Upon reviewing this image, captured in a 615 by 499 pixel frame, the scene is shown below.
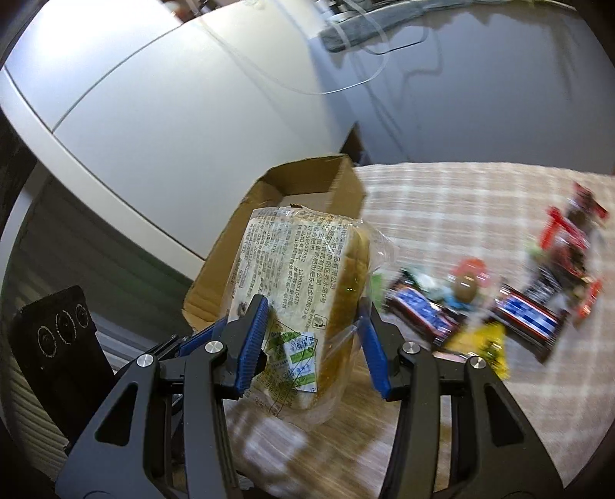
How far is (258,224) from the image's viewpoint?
14.2 cm

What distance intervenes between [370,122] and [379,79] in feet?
0.566

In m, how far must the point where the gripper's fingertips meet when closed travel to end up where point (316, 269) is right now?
0.031

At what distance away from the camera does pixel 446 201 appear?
0.776 ft

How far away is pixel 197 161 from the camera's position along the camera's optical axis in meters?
0.358

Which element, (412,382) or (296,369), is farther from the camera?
(296,369)

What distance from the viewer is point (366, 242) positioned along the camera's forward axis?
0.109 meters

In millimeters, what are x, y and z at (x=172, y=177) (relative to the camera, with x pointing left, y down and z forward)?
(221, -106, 327)

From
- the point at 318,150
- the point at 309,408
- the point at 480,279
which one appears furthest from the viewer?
the point at 318,150

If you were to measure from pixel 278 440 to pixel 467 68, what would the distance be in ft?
2.635

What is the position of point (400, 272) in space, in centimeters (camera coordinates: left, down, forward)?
(-9.3, 3.1, 22.7)

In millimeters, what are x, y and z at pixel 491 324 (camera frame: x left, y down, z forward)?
(-146, 66, 140)

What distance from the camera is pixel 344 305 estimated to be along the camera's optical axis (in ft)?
0.343

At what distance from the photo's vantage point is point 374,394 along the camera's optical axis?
6.71 inches

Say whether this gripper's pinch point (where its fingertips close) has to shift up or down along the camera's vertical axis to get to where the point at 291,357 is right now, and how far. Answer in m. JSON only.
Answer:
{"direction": "down", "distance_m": 0.019}

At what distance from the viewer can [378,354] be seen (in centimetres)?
7.6

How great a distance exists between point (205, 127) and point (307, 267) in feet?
1.230

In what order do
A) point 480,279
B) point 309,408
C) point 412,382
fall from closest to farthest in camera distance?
point 412,382 → point 309,408 → point 480,279

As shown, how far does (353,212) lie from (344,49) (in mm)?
542

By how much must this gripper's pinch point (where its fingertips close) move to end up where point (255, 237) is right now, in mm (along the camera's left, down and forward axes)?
(33, -40, 11)

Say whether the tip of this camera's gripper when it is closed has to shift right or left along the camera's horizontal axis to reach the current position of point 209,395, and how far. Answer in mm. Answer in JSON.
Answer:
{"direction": "left", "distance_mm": 29}

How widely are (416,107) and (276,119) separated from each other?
16.65 inches

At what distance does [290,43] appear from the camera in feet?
1.522

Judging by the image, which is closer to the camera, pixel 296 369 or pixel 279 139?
pixel 296 369

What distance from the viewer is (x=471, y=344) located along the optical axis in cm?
13.9

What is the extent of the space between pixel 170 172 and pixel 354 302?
1.169ft

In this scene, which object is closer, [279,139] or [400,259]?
[400,259]
